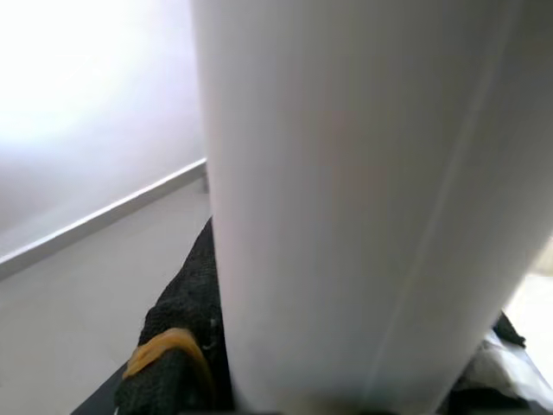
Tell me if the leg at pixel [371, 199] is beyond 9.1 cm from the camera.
No.
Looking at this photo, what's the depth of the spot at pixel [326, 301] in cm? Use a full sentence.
Looking through the camera, the spot at pixel [326, 301] is about 5.7 cm away.
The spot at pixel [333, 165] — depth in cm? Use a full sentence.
From where the picture was taken, the spot at pixel [333, 165] is about 4.8 cm away.
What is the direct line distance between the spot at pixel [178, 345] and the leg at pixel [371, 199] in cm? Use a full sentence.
The 3D distance between the spot at pixel [178, 345] and the leg at pixel [371, 199] comes to 4.7 cm.
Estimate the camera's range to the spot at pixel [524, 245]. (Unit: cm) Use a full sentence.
The depth of the spot at pixel [524, 245] is 5.1 cm.
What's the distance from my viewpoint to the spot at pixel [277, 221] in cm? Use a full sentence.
The spot at pixel [277, 221] sits 5.3 cm from the camera.
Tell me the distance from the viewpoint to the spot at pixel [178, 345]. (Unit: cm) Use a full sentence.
Seen from the camera, the spot at pixel [178, 345] lies at a depth of 6.7 cm.
